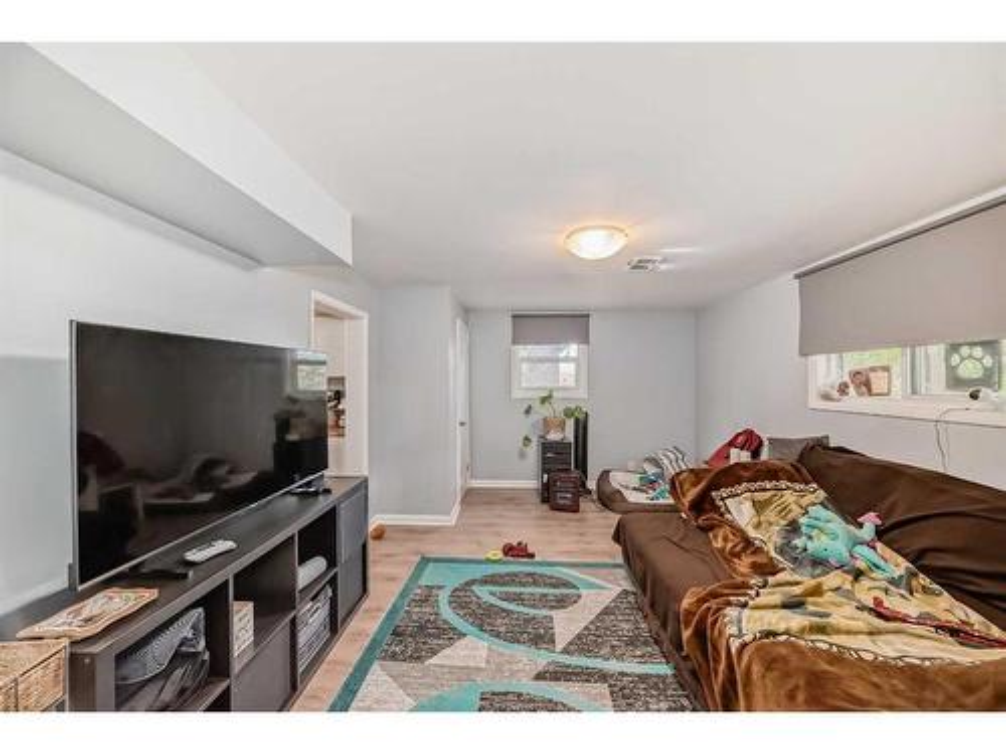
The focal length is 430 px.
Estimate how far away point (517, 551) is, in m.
3.320
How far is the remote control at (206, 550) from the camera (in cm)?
148.9
